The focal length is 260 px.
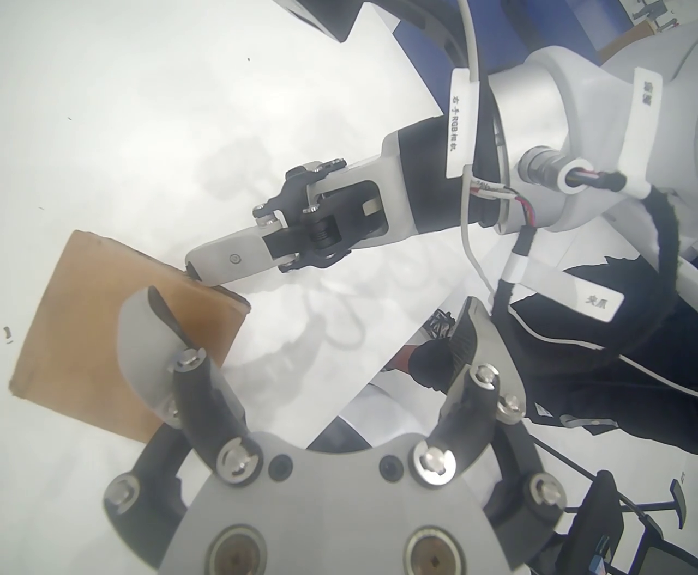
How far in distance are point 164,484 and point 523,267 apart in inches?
5.01

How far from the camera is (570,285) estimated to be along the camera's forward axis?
8.5cm

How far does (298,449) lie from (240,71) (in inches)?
13.10

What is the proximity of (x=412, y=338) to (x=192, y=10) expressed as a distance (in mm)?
1092

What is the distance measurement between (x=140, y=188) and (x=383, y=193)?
0.203 metres

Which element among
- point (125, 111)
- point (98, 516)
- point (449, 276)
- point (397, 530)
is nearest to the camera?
point (397, 530)

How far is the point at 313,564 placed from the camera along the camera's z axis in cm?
4.3

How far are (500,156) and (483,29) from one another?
1.518 ft

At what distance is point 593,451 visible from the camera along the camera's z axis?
146.1cm

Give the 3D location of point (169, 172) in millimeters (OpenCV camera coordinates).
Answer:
(-143, -97, 214)

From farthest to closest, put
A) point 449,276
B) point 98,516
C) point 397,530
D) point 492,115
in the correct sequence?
point 449,276 → point 98,516 → point 492,115 → point 397,530

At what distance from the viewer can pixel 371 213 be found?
0.125 meters

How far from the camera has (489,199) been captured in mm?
111

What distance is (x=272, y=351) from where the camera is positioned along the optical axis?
8.93 inches

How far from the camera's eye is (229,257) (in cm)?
12.5

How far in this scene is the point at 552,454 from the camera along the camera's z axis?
4.423 feet

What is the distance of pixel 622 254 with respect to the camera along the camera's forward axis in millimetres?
2137

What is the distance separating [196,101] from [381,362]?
30.7 centimetres

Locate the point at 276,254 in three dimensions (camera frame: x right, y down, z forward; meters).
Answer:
(-0.029, -0.016, 0.122)

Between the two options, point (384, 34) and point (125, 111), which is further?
point (384, 34)

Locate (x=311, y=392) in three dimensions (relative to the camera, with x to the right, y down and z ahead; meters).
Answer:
(-0.025, 0.095, 0.235)

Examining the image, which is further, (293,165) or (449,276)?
(449,276)

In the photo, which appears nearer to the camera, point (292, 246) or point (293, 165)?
point (292, 246)
